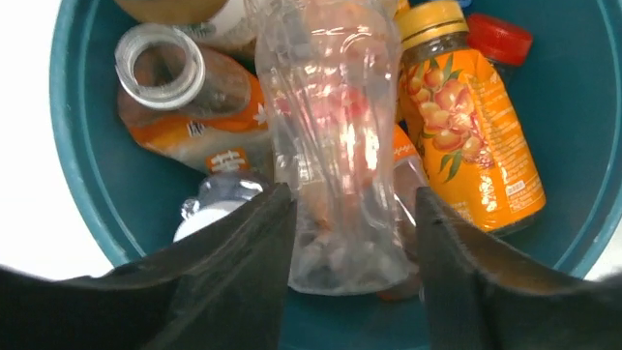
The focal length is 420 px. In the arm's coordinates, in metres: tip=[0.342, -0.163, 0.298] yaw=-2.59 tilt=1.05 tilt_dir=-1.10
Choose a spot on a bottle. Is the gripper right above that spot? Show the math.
Bottle: at (466, 135)
Going straight down, the gripper lands at: (351, 192)
Error right in the image ≈ 0.055 m
Error up in the image ≈ 0.028 m
Image right, in the arm's axes = (cos(yaw), sin(yaw)) = (cos(-2.59), sin(-2.59)) = (-0.852, -0.524)
Image up, in the arm's axes = (-sin(yaw), cos(yaw)) = (0.524, -0.852)
Move = error right * image right + error up * image up = 0.055 * (-0.852, -0.524) + 0.028 * (0.524, -0.852) = (-0.032, -0.053) m
New position = tip + move = (0.342, -0.163) + (-0.032, -0.053) = (0.310, -0.216) m
Distance to move = sqrt((-0.032)^2 + (-0.053)^2) = 0.062 m
Lined up (within 0.02 m)? 0.062 >= 0.02, so no
